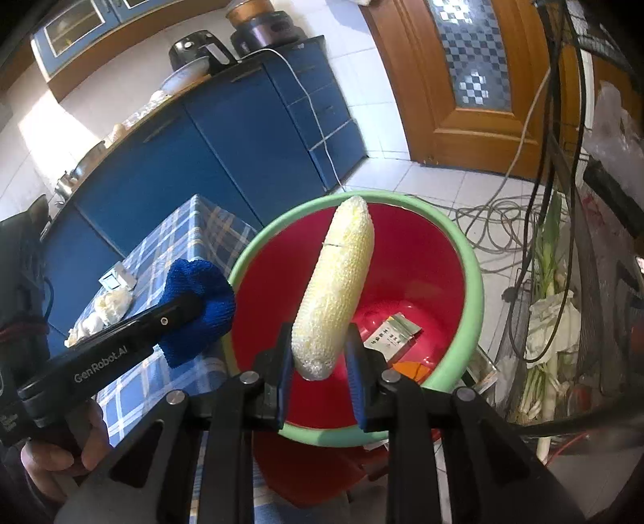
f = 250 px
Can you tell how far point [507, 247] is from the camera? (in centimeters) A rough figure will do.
roughly 67 cm
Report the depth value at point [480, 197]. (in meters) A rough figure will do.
roughly 0.85 m
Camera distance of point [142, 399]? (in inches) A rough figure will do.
roughly 7 in
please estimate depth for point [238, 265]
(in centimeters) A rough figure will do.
roughly 27 cm
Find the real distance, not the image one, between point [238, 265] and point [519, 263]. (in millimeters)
roughly 831 mm
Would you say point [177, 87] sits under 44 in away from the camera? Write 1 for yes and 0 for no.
1
